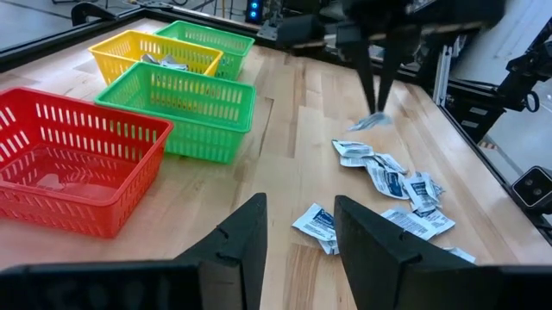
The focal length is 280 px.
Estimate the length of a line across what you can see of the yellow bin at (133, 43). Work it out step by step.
Actual size ≈ 17.5 cm
Opposite edges: (96, 59), (215, 49)
Apparent size = √((215 − 96)² + (59 − 49)²) = 119 px
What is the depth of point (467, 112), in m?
0.759
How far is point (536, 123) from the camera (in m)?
2.397
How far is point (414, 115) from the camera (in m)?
0.575
